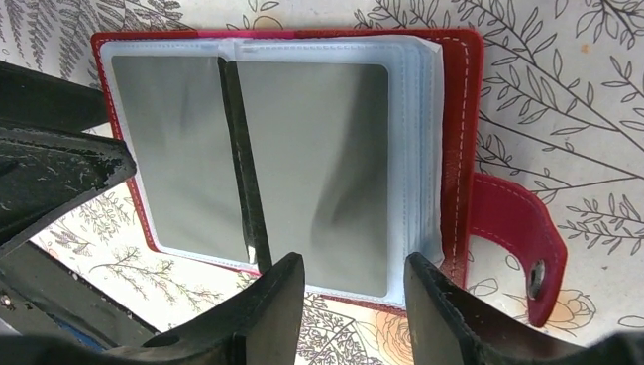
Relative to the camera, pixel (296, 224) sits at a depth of 16 cm.
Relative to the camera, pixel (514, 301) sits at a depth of 14 cm.
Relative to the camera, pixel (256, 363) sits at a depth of 8 cm.
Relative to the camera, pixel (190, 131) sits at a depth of 17 cm.
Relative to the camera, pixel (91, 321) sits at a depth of 31 cm.
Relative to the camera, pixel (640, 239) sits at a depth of 11 cm.
